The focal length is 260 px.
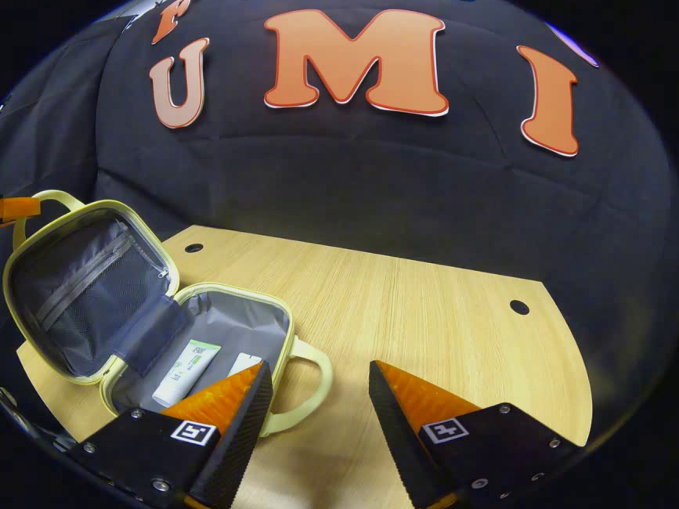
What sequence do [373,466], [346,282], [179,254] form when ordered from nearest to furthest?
[373,466] → [346,282] → [179,254]

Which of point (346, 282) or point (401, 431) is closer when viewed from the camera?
point (401, 431)

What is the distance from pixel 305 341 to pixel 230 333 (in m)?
0.12

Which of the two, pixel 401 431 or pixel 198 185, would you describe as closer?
pixel 401 431

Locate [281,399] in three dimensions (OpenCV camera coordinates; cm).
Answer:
(-7.1, 21.2, 28.0)

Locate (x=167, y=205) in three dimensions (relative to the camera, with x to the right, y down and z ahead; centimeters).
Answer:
(-52.0, -18.7, 66.0)

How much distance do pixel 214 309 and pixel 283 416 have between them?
0.765 feet

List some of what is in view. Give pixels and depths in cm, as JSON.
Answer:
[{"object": "open suitcase", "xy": [274, 315], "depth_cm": 36.6}]

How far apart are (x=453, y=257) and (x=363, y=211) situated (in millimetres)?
248

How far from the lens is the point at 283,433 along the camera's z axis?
0.23 meters

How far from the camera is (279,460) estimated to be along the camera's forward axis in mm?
196

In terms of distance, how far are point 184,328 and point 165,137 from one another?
59.2 cm

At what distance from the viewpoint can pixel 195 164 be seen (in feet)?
1.93

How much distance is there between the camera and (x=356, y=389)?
1.001ft

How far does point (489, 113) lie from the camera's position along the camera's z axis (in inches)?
13.87

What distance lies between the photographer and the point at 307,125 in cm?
46.6

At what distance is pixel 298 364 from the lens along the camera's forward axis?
0.34m

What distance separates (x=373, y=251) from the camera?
0.64 m
